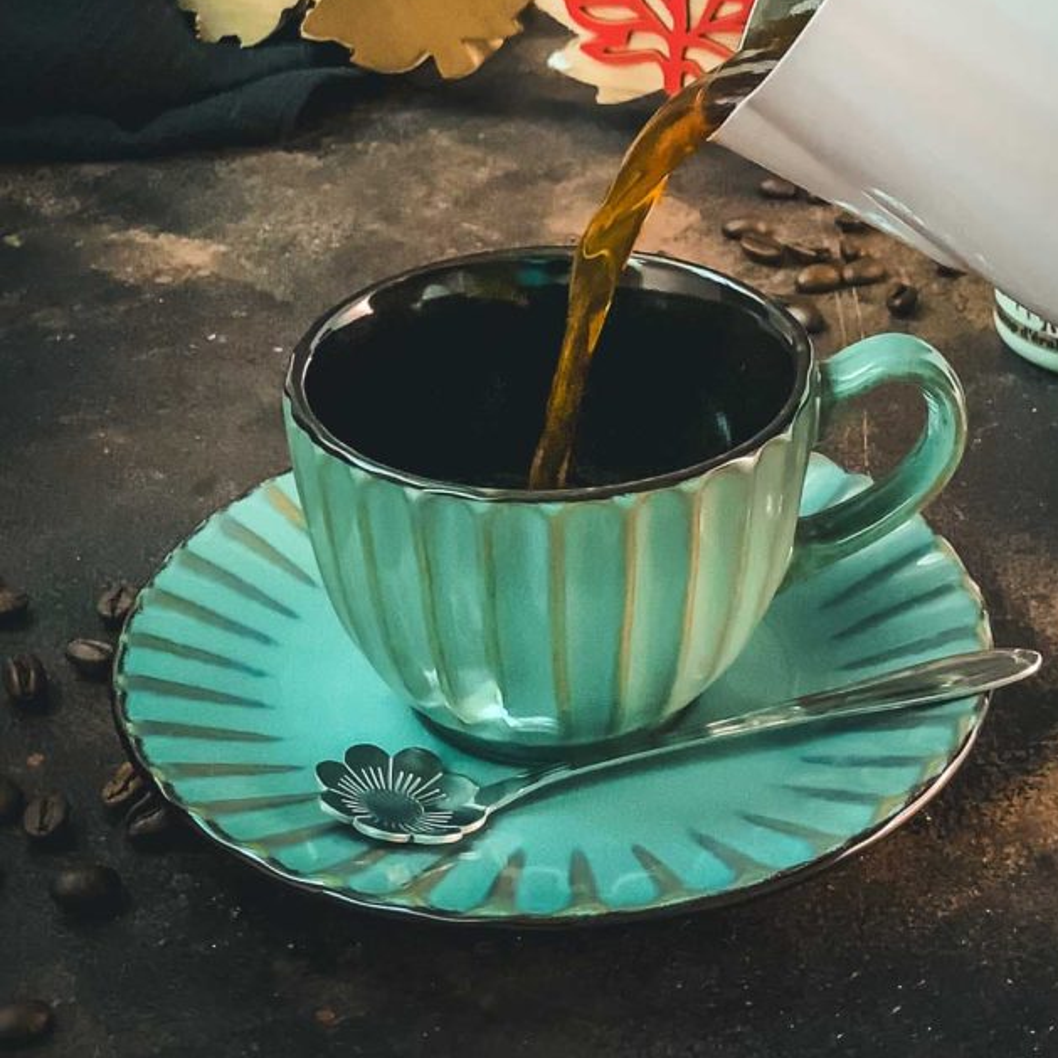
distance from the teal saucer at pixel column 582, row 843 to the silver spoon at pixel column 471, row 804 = 2.2 cm
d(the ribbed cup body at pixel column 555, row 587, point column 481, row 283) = 9.2 cm
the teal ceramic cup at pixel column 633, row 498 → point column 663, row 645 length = 3.5 cm
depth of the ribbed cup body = 49.9 cm
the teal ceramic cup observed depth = 49.2 cm
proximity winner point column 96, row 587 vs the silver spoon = The silver spoon
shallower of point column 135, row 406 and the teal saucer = The teal saucer
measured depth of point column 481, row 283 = 57.4 cm
